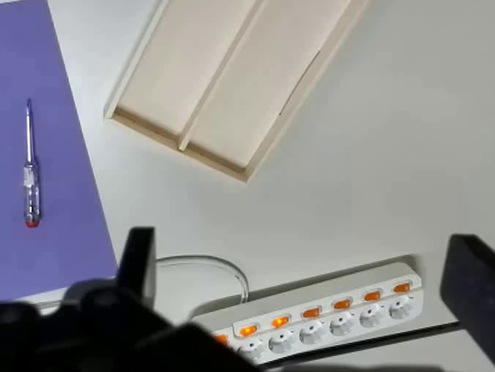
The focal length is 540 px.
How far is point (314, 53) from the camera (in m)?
0.580
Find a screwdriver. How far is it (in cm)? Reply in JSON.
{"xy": [31, 173], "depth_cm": 57.8}
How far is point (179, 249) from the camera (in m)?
0.659
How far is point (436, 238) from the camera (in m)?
0.731
